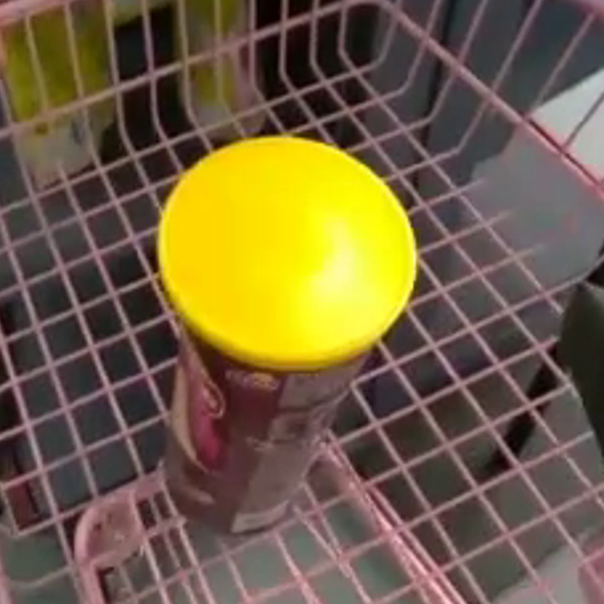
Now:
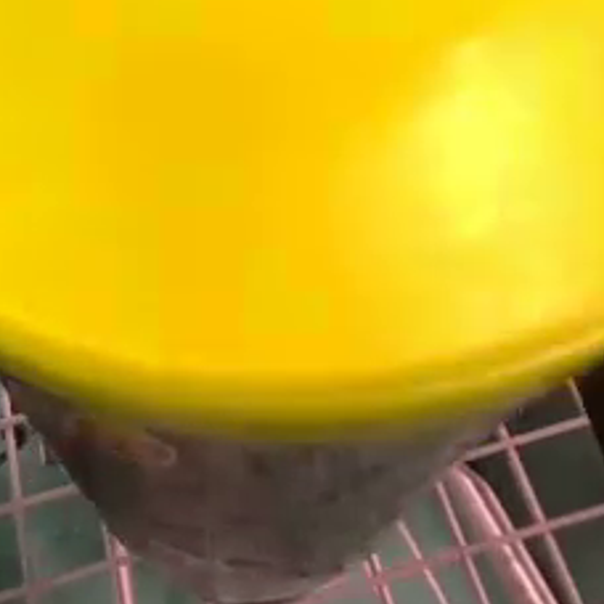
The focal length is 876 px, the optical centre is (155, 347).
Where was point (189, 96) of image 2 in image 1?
[281, 289]
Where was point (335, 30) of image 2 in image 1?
[313, 270]
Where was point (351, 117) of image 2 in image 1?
[320, 291]
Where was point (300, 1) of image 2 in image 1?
[303, 263]
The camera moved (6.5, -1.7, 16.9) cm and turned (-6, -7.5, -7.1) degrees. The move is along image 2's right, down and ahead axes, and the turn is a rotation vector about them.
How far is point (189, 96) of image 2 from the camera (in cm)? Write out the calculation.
In image 1: (281, 289)
Lens distortion: small
Corrected for the turn = (281, 289) rotated by (6, 7.5, 7.1) degrees = (415, 217)
Disparity in x = 415 - 189 = 226 px
Pixels from centre = 415 - 155 = 260 px
Depth = (focal length × move right - pixels from centre × move ahead) / disparity = (876 × 6.5 - 260 × 16.9) / 226 = (5694 - 4394) / 226 = 1300 / 226 = 5.8 cm
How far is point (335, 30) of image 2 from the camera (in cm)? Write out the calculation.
In image 1: (313, 270)
Lens distortion: small
Corrected for the turn = (313, 270) rotated by (6, 7.5, 7.1) degrees = (453, 201)
Disparity in y = 201 - 30 = 171 px
Pixels from centre = 201 - 347 = -146 px
Depth = (focal length × move down - pixels from centre × move ahead) / disparity = (876 × (-1.7) - (-146) × 16.9) / 171 = (-1489.2 - (-2467.4)) / 171 = 978.2 / 171 = 5.7 cm
